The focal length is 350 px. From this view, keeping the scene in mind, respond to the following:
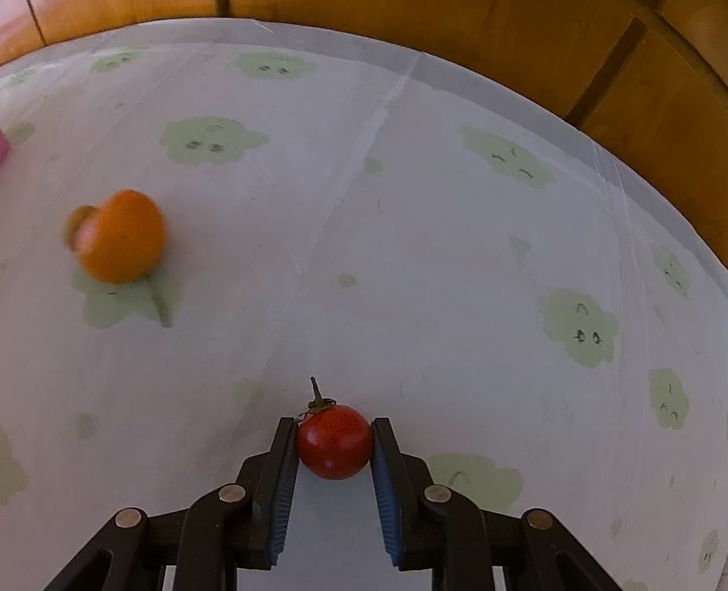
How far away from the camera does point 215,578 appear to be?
0.139 ft

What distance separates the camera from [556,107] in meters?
0.267

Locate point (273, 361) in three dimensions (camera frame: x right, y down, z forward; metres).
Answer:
(-0.035, 0.025, 0.128)

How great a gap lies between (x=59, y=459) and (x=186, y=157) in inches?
6.52

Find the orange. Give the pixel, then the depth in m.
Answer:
(121, 245), 0.108 m

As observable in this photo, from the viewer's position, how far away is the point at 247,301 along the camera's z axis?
13.6cm

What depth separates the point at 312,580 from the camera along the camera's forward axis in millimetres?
95

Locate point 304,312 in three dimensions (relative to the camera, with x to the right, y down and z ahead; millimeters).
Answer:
(-24, 7, 138)

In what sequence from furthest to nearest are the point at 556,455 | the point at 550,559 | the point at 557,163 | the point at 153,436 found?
the point at 557,163, the point at 556,455, the point at 153,436, the point at 550,559

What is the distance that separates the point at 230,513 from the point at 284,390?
2.50 inches

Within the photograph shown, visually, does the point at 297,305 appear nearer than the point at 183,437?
No

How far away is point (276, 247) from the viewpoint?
0.485 feet

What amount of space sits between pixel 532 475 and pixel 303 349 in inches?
4.58

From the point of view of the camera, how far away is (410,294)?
0.150 m

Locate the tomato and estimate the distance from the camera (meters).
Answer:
[335,441], 0.096 meters

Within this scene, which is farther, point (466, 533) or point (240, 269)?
point (240, 269)

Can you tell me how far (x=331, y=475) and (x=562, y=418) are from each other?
0.115 metres

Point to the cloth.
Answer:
(397,214)

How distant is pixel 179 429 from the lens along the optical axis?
0.110m

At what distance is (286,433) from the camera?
9.8 centimetres
